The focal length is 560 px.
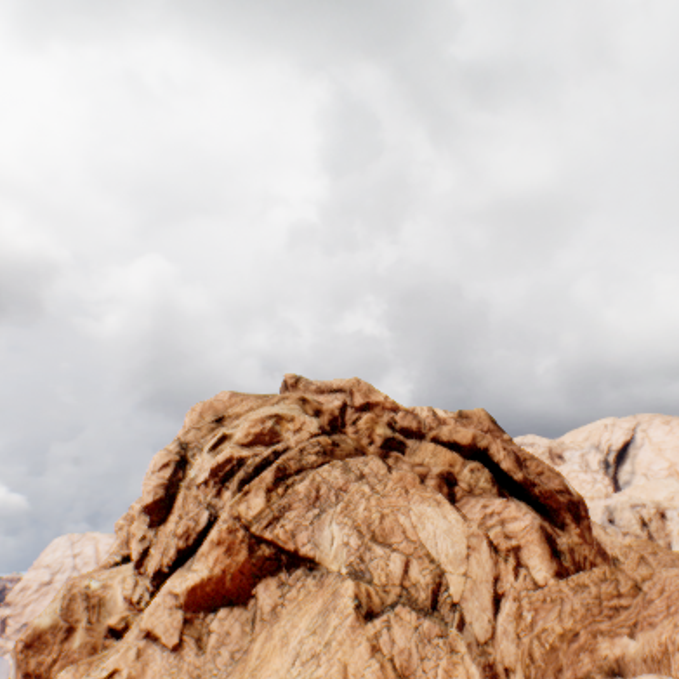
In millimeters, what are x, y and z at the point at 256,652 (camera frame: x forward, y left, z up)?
(27978, 3408, -14052)

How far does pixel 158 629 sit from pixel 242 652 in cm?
406

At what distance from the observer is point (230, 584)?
30.0 m

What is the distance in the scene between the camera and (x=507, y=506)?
3548 cm

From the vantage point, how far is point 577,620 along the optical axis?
26306 millimetres

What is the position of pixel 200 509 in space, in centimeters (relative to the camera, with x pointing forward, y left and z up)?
(3232, 699, -899)

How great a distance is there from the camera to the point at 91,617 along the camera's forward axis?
4246 centimetres

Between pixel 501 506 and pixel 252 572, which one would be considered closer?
pixel 252 572

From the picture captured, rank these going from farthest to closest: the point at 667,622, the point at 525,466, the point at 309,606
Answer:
the point at 525,466 > the point at 309,606 > the point at 667,622

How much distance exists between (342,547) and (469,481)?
1163 centimetres

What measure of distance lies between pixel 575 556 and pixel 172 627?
25.4 meters

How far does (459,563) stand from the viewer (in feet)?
99.7

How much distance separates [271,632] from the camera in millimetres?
28298

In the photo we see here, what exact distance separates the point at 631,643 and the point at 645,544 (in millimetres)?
9892

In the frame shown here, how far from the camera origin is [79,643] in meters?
42.5

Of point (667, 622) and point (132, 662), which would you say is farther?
point (132, 662)

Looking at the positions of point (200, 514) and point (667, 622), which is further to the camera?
point (200, 514)

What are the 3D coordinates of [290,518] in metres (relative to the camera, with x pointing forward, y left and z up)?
(31.22, 2.22, -9.35)

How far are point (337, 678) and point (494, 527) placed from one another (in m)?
13.1

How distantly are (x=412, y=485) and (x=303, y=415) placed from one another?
8.20 metres

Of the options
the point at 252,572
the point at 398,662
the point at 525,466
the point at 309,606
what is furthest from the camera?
the point at 525,466

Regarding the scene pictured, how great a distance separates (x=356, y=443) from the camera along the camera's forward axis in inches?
1512

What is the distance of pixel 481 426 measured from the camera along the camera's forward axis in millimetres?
48748
